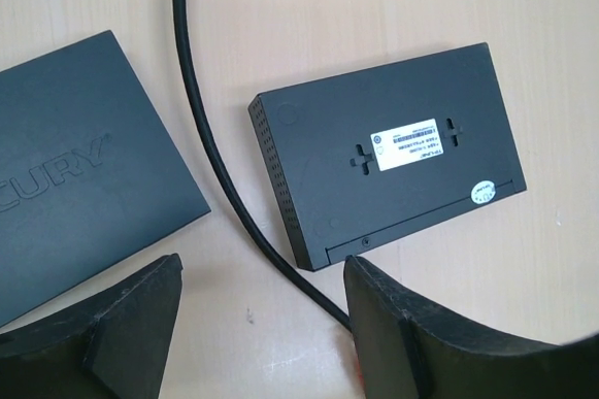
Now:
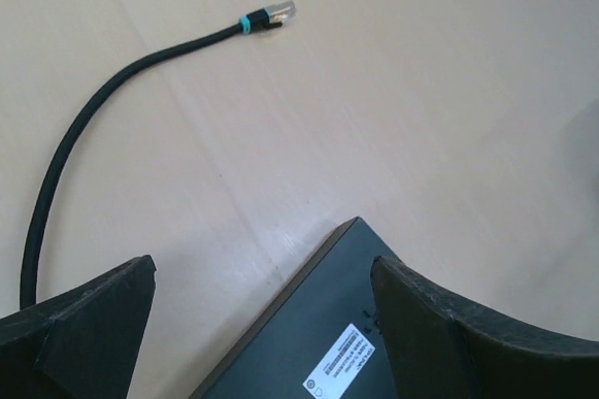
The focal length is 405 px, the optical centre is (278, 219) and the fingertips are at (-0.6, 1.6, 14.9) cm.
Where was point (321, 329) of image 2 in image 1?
[406, 107]
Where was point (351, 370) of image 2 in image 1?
[414, 154]
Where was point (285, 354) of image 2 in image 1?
[367, 103]
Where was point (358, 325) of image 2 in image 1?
[438, 124]
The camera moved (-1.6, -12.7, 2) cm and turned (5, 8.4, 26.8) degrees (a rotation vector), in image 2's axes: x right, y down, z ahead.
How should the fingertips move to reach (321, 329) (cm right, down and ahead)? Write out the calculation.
Same point in image 1: (406, 107)
Lens distortion: small
Corrected for the turn = (406, 107) rotated by (-5, -8.4, -26.8) degrees = (290, 116)
Disparity in y = 116 - 329 = -213 px
Pixels from centre = 116 - 219 = -103 px
Depth = (focal length × move down - pixels from centre × move ahead) / disparity = (405 × (-12.7) - (-103) × 2) / (-213) = (-5143.5 - (-206)) / (-213) = -4937.5 / (-213) = 23.2 cm
Right of the camera = (x - centre x) × depth / focal length = (321 - 278) × 23.2 / 405 = 2.5 cm
Down from the camera = (y - centre y) × depth / focal length = (329 - 219) × 23.2 / 405 = 6.3 cm
From the fingertips = (right, down, depth) - fingertips = (2.5, 6.3, 23.2) - (-0.6, 1.6, 14.9) = (3.1, 4.7, 8.3) cm
Between the fingers? no
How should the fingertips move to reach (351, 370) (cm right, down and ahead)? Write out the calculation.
Same point in image 1: (414, 154)
Lens distortion: small
Corrected for the turn = (414, 154) rotated by (-5, -8.4, -26.8) degrees = (318, 152)
Disparity in y = 152 - 370 = -218 px
Pixels from centre = 152 - 219 = -67 px
Depth = (focal length × move down - pixels from centre × move ahead) / disparity = (405 × (-12.7) - (-67) × 2) / (-218) = (-5143.5 - (-134)) / (-218) = -5009.5 / (-218) = 23.0 cm
Right of the camera = (x - centre x) × depth / focal length = (351 - 278) × 23.0 / 405 = 4.1 cm
Down from the camera = (y - centre y) × depth / focal length = (370 - 219) × 23.0 / 405 = 8.6 cm
From the fingertips = (right, down, depth) - fingertips = (4.1, 8.6, 23.0) - (-0.6, 1.6, 14.9) = (4.7, 7.0, 8.1) cm
Between the fingers? no
